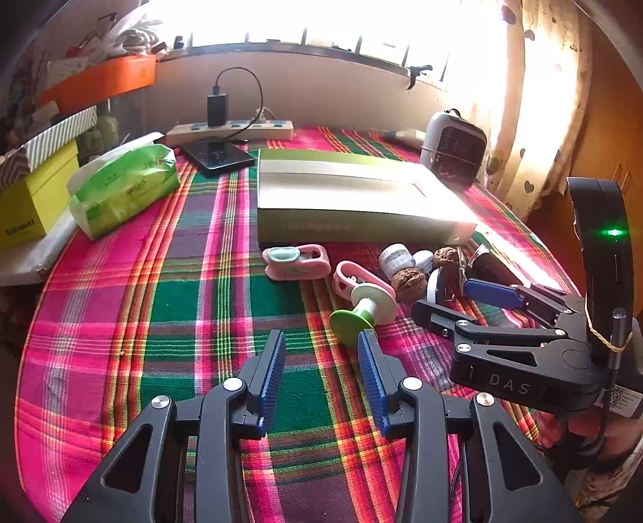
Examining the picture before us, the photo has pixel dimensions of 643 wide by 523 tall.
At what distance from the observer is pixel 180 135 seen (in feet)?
1.201

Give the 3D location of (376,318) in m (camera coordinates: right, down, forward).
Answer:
(0.034, 0.028, 0.149)

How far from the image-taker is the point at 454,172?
1.184 feet

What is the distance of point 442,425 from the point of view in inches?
2.18

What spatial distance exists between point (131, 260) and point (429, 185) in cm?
37.8

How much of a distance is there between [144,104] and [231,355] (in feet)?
2.051

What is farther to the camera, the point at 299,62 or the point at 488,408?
the point at 299,62

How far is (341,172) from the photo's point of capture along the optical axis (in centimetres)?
32.4

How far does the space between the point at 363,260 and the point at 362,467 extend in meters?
0.163

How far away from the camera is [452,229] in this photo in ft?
0.788

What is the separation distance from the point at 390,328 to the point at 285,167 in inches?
9.52

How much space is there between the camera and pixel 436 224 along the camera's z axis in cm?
23.0

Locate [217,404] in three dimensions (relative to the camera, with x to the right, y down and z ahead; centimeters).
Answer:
(-3.2, 4.1, 6.5)

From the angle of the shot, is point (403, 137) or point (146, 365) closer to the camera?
point (146, 365)

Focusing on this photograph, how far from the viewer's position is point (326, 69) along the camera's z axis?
45.9cm

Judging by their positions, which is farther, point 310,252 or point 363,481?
point 310,252

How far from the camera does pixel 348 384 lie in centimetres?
13.8

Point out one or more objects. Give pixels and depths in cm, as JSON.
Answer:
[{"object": "white bottle", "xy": [396, 260], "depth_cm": 18.9}, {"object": "worktop", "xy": [121, 322], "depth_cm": 13.4}, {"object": "green-footed spool", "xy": [362, 312], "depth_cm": 14.7}, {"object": "pink clip", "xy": [295, 262], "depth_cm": 17.4}, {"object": "open green box", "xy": [354, 201], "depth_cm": 28.4}]
